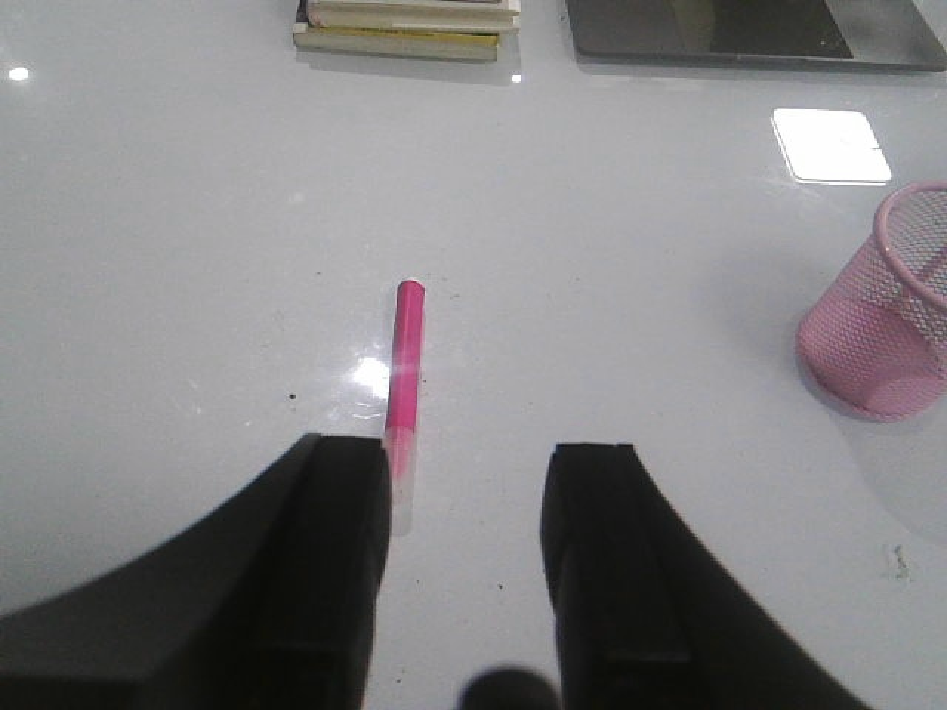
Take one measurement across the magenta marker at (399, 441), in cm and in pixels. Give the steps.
Real span ≈ 13.9 cm
Endpoints: (394, 533), (409, 280)
Span in pixels = √((409 - 394)² + (533 - 280)²) = 253 px
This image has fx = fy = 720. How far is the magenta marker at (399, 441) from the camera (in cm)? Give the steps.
Depth = focal length × real span / span in pixels = 720 × 13.9 / 253 = 39.6 cm
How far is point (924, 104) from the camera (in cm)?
56.0
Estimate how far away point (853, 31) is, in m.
0.595
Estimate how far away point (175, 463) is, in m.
0.354
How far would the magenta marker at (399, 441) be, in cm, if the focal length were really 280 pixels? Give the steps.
Depth = focal length × real span / span in pixels = 280 × 13.9 / 253 = 15.4 cm
